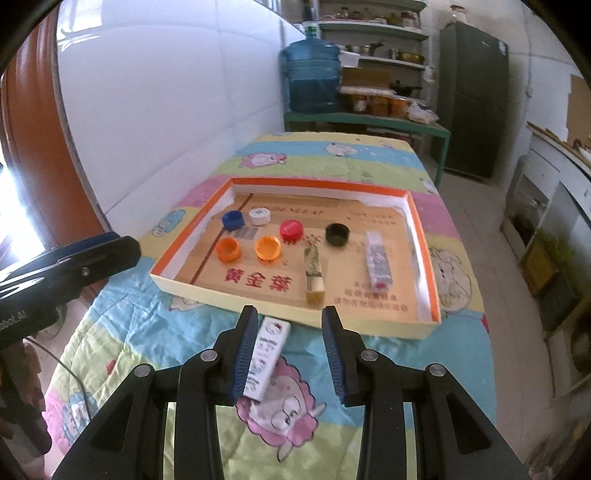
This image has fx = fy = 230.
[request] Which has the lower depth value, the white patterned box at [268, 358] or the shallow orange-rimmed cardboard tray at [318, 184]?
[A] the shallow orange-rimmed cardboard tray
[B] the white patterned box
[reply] [B] the white patterned box
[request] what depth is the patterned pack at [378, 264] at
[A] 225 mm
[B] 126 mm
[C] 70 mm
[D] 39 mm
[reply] [A] 225 mm
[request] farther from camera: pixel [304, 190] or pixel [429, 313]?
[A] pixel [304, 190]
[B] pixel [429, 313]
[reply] [A] pixel [304, 190]
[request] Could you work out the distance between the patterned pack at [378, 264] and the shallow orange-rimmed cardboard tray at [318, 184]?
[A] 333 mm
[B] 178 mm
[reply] [B] 178 mm
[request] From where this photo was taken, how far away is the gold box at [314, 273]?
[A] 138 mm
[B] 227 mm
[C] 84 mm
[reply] [B] 227 mm
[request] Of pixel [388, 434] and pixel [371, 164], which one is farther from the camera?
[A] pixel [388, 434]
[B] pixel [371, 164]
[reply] [B] pixel [371, 164]
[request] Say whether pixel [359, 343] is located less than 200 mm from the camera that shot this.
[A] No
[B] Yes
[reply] [B] Yes
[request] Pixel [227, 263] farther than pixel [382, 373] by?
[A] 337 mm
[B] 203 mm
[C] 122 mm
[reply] [B] 203 mm
